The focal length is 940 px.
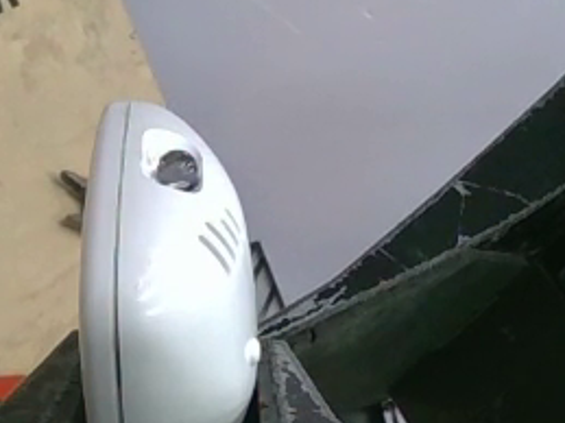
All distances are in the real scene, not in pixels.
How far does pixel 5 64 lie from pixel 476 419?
419 mm

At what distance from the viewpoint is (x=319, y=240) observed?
0.842 metres

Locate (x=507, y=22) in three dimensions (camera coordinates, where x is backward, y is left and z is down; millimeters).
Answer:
(-745, -175, -148)

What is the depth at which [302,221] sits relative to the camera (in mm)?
837

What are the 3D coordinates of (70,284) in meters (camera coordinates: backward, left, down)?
(-0.543, 0.125, 0.043)

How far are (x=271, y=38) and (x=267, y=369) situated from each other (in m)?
0.680

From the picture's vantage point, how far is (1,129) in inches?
20.44

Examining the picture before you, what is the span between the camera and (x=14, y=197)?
0.512 metres

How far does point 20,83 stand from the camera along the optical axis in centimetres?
55.6

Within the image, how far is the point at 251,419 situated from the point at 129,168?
3.5 centimetres

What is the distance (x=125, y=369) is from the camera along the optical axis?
0.099 meters

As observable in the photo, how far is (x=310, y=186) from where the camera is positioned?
32.42 inches

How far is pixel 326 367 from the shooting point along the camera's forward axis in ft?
0.590

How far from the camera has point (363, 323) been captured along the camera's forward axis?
0.174 metres

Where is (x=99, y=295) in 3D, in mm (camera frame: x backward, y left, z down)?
(-98, 19, 9)
